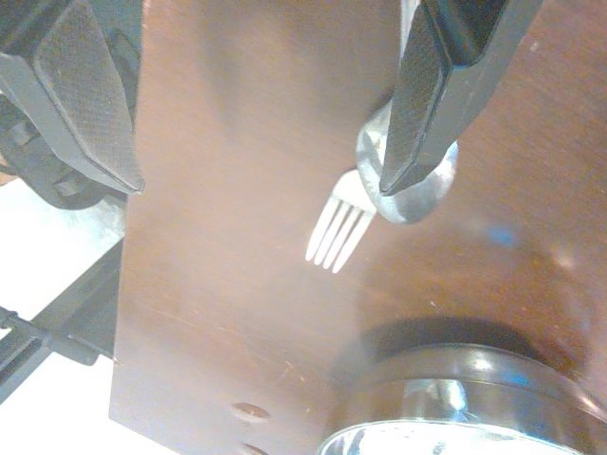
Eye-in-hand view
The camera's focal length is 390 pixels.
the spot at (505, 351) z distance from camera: 187 millimetres
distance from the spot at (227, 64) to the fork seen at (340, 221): 87 millimetres
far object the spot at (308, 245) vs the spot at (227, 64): the spot at (308, 245)
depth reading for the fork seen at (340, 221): 190 millimetres
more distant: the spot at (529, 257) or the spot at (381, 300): the spot at (381, 300)
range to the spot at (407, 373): 182 millimetres
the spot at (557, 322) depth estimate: 194 millimetres
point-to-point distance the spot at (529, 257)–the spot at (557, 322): 47 millimetres
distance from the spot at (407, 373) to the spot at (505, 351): 51 millimetres
